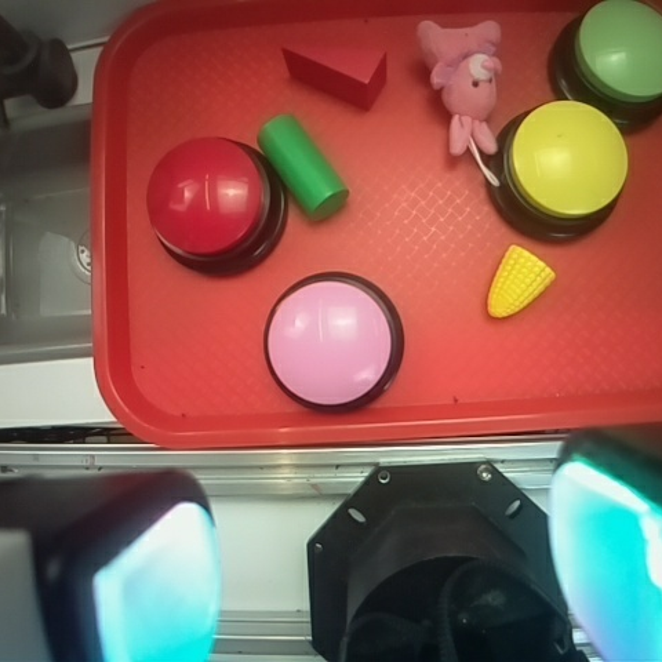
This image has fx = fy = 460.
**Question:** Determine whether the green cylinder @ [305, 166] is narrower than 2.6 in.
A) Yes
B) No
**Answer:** A) Yes

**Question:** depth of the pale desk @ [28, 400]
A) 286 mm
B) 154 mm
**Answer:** A) 286 mm

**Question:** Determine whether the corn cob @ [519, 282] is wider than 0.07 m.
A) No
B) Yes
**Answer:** A) No

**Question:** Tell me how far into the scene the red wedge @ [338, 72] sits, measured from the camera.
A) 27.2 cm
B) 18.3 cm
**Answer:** A) 27.2 cm

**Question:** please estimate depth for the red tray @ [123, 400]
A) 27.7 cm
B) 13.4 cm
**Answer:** A) 27.7 cm

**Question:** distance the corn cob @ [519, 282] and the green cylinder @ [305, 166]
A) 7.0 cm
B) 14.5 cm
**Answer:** B) 14.5 cm

